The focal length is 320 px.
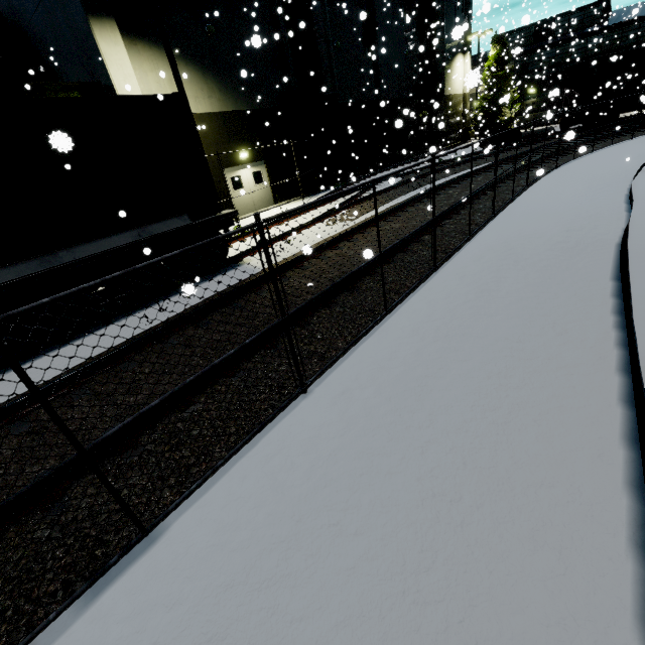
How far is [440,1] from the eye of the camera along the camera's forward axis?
88.8ft

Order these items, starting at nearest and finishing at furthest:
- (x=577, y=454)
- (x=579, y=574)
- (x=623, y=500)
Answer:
(x=579, y=574) < (x=623, y=500) < (x=577, y=454)

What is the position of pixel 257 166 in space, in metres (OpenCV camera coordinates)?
(-3.72, -8.92, 18.47)

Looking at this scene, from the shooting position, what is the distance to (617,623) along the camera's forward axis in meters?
2.05

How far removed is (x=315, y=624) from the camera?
218cm

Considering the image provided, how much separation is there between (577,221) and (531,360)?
5693 mm

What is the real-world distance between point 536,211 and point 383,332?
288 inches

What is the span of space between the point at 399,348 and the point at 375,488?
6.72 ft

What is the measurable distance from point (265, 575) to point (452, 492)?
1.71 metres

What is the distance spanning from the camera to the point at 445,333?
464cm

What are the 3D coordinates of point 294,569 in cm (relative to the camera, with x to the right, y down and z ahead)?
(-20, 183, 238)

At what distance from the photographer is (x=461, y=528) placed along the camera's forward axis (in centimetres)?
267

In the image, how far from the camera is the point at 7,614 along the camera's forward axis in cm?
239

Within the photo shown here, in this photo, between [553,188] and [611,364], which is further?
[553,188]

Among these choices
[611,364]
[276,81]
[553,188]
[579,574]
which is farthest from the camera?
[276,81]

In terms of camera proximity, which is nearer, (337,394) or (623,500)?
(623,500)

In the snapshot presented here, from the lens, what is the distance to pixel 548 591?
2252 mm

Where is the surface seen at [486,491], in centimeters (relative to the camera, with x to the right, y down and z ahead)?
(148, 153, 291)

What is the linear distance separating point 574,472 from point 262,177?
19.6 m

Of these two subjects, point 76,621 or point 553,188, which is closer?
point 76,621

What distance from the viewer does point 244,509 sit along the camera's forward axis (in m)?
2.82

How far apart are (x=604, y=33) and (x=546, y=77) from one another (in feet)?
16.6

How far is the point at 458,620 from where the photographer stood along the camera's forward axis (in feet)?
7.27
